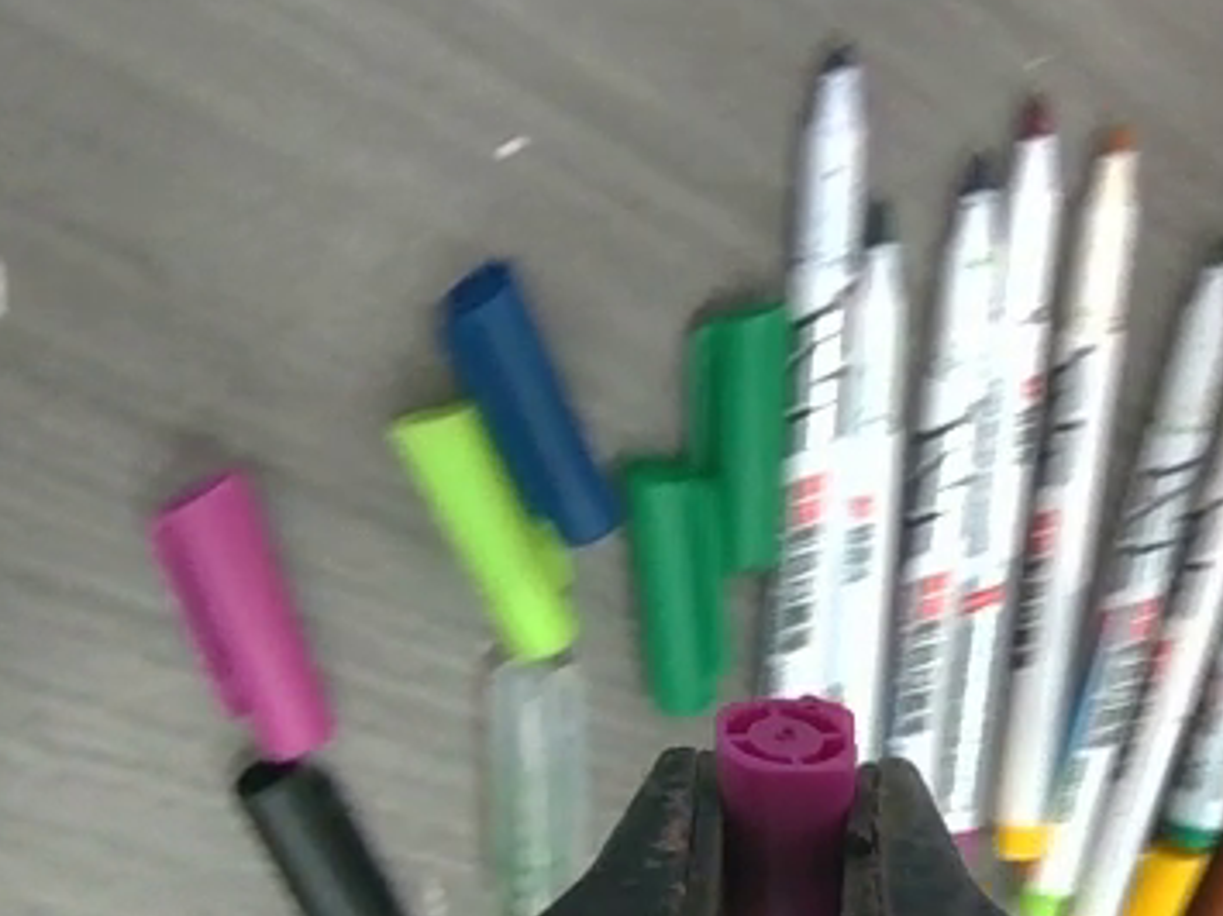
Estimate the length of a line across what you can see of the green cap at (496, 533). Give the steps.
True size ~ 4.1 cm
Edge pixels: (431, 411), (560, 651)
Size in pixels = sqrt((560 - 431)**2 + (651 - 411)**2) = 272 px
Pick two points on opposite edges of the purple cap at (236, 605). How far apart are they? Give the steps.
True size ~ 4.1 cm
Edge pixels: (193, 489), (294, 760)
Size in pixels = sqrt((294 - 193)**2 + (760 - 489)**2) = 289 px
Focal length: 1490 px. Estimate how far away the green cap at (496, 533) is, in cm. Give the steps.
Depth = focal length * true size / size in pixels = 1490 * 4.1 / 272 = 22.5 cm
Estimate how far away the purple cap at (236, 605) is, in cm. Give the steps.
Depth = focal length * true size / size in pixels = 1490 * 4.1 / 289 = 21.1 cm
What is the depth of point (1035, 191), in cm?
24.3
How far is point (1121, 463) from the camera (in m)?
0.274
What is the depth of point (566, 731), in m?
0.239
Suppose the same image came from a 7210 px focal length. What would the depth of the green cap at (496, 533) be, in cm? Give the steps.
Depth = focal length * true size / size in pixels = 7210 * 4.1 / 272 = 108.7 cm
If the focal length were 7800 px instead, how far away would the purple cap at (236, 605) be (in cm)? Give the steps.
Depth = focal length * true size / size in pixels = 7800 * 4.1 / 289 = 110.7 cm
